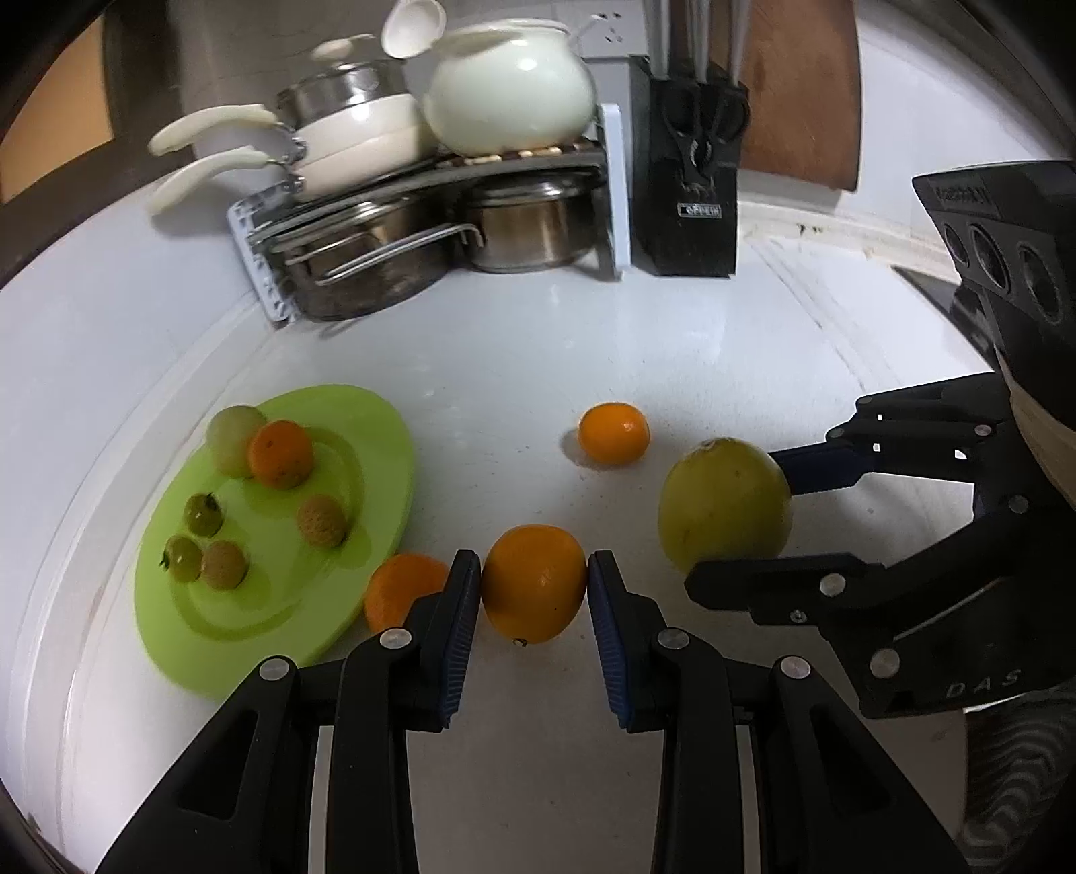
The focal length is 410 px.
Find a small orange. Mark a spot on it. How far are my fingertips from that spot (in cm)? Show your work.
Where the fingertips would meet: pixel (533, 563), depth ≈ 13.1 cm
Small orange: pixel (614, 432), depth ≈ 19.5 cm
Ahead = object depth - fingertip depth = 19.5 - 13.1 = 6.4 cm
Right of the fingertips ≈ 3.9 cm
Down from the fingertips ≈ -4.6 cm
Total distance = sqrt(ahead^2 + right^2 + down^2) = sqrt(6.4^2 + 3.9^2 + (-4.6)^2) = 8.8 cm
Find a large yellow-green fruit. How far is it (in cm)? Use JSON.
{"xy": [726, 499], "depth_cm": 11.2}
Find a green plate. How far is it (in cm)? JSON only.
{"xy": [300, 596], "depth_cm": 17.2}
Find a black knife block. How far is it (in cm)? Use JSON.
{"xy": [685, 226], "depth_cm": 32.2}
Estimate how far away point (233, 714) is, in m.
0.049
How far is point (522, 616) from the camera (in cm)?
10.9
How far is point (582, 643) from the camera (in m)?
0.152
